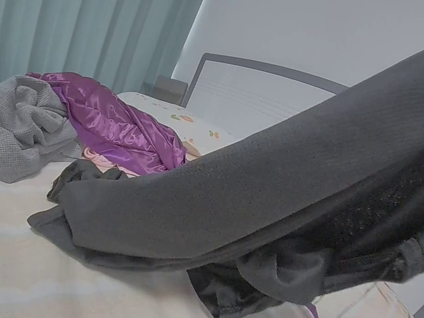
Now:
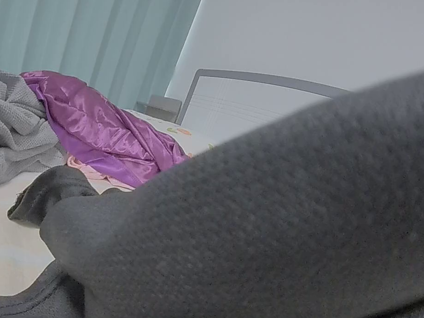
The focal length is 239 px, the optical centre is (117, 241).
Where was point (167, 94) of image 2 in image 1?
[173, 76]
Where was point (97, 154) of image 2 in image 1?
[108, 146]
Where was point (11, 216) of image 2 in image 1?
[49, 198]
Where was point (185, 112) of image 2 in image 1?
[190, 94]
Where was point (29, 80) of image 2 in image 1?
[53, 84]
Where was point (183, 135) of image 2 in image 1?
[186, 122]
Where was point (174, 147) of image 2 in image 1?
[174, 139]
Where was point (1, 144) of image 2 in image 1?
[35, 141]
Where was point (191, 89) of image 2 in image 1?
[197, 72]
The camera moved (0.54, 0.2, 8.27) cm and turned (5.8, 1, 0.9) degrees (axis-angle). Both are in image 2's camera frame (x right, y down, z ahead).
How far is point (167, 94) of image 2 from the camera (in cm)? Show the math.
Same point in image 1: (173, 76)
Lens distortion: too large to triangulate
Depth by eye ≈ 141.7 cm
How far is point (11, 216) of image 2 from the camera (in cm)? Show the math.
Same point in image 1: (49, 198)
Lens distortion: too large to triangulate
Depth by eye ≈ 18.9 cm
